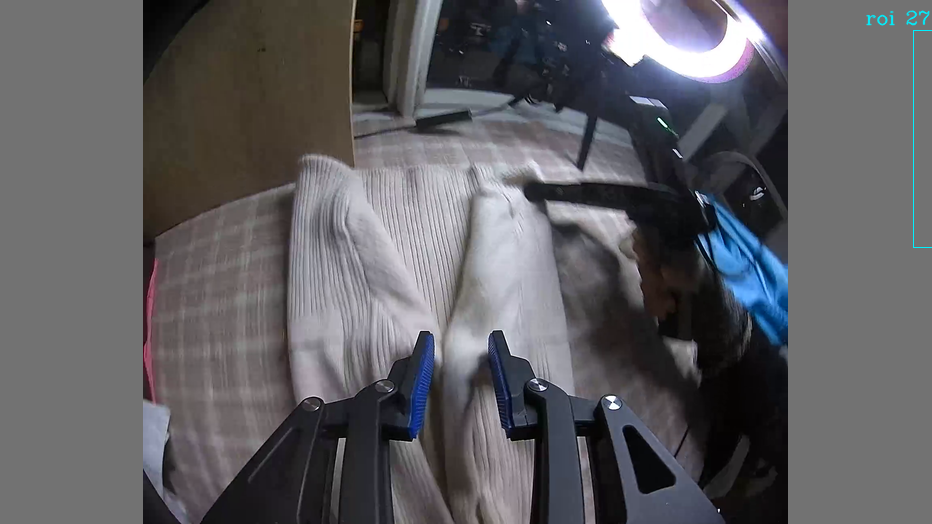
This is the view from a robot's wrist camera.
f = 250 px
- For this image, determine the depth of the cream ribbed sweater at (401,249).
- ~0.188 metres
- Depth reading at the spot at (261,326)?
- ~0.142 metres
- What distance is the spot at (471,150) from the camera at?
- ~0.272 metres
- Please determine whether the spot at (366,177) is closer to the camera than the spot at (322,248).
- No
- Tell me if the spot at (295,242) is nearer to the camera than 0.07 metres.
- No
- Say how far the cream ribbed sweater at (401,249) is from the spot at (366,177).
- ~0.094 metres
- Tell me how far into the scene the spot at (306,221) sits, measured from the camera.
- ~0.166 metres
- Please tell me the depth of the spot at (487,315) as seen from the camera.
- ~0.158 metres
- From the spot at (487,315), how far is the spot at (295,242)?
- ~0.153 metres
